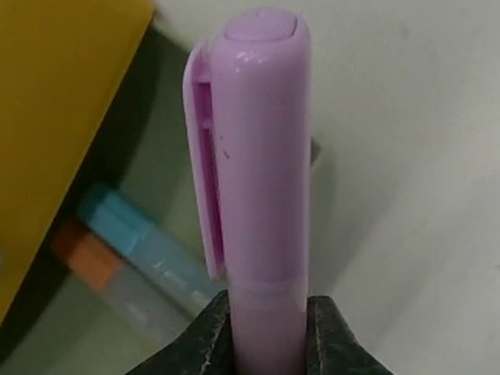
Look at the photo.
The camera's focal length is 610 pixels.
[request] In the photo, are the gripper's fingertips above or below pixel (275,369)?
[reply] Above.
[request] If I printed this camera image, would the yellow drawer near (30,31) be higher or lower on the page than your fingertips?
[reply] Higher.
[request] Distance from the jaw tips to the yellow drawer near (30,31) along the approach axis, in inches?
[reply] 3.4 inches.
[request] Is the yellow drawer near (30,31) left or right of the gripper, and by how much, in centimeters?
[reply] Left by 7.9 centimeters.
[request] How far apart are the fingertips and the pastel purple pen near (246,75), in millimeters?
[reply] 78 millimeters.
